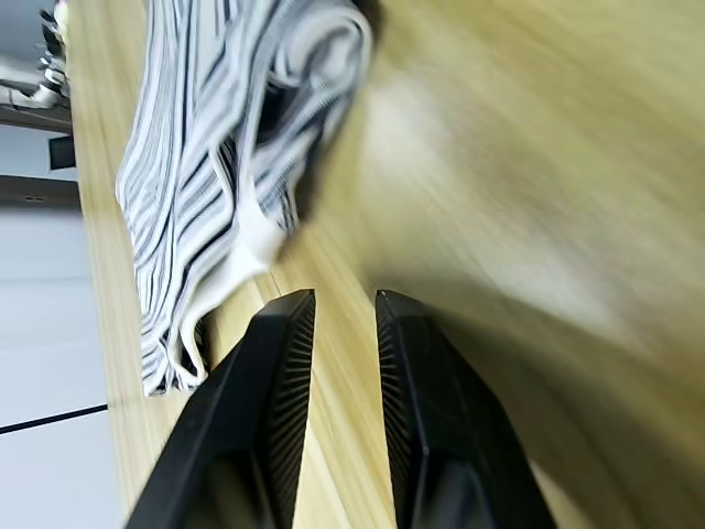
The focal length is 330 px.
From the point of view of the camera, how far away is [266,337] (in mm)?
69

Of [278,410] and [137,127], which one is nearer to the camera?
[278,410]

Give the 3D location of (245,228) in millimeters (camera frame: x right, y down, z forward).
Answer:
(-45, -23, 138)

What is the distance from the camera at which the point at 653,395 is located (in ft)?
0.204

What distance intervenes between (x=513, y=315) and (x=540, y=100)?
0.047 meters

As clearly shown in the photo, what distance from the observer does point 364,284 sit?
0.369ft

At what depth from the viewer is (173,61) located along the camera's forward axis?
0.193 metres

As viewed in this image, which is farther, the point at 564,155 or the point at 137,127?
the point at 137,127

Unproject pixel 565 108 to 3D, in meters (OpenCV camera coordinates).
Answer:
(0.043, -0.036, 0.068)

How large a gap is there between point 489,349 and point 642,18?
0.238ft

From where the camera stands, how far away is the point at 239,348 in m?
0.068

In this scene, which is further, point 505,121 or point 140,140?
point 140,140

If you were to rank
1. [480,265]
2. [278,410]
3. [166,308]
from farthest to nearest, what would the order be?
[166,308] → [480,265] → [278,410]

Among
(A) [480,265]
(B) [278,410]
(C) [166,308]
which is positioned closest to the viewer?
(B) [278,410]

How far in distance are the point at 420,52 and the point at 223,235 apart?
0.108 m

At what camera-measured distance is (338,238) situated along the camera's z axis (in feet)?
0.396

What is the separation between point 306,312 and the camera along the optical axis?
0.084m

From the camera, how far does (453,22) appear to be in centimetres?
8.2

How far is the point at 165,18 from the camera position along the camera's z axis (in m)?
0.201

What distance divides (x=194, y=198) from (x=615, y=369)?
0.563 ft

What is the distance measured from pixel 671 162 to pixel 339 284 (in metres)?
0.091

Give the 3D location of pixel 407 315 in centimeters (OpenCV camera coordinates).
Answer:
(1.2, 0.7, 7.4)

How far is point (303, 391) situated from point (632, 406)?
6.7cm
